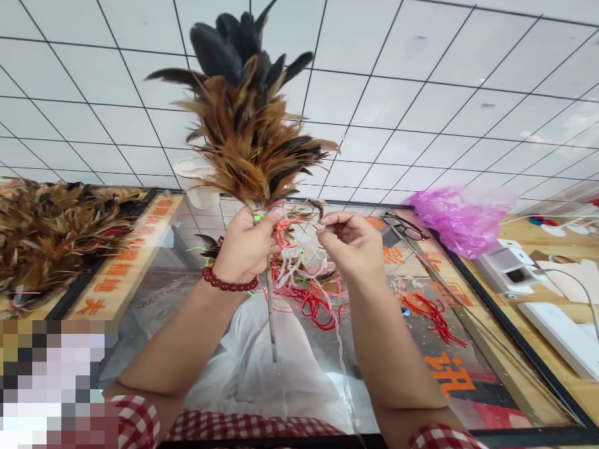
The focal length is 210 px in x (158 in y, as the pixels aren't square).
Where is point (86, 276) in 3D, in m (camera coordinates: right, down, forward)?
(-0.390, 0.127, 0.345)

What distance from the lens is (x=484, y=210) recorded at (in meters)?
0.545

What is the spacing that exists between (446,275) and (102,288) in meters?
0.715

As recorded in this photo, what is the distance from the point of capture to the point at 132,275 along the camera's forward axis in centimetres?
37.4

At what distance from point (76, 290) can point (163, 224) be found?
218 millimetres

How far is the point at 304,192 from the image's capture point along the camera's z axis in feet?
1.987

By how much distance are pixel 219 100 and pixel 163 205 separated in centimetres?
44.8

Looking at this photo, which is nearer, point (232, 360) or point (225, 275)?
point (225, 275)

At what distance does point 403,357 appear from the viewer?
252 mm

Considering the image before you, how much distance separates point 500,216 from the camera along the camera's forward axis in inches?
21.43

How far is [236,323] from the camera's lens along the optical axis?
1.644 ft

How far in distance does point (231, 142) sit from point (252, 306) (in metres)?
0.478

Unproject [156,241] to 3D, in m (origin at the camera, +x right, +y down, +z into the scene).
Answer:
(-0.322, 0.052, 0.438)

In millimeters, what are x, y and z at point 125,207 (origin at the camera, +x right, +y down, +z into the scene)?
(-426, -56, 470)

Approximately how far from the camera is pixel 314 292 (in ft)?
1.286

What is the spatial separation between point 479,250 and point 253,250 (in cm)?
59.7

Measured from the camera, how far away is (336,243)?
0.229 metres

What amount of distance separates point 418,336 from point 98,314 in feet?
1.802

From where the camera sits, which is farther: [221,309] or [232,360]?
[232,360]

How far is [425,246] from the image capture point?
58.5 centimetres
